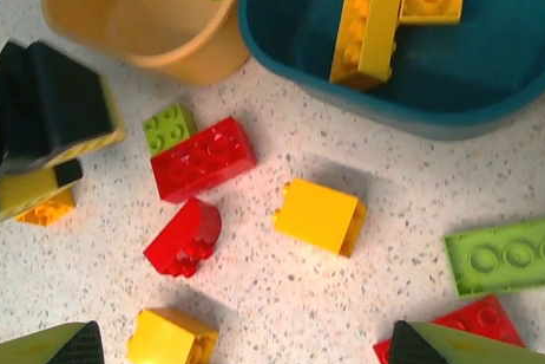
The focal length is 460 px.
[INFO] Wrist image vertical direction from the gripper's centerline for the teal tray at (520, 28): Up
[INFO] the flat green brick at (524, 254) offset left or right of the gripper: Right 0.137 m
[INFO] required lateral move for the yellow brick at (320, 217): Right
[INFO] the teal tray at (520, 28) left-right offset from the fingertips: Right 0.154 m
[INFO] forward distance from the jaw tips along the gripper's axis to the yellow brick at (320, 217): 0.141 m
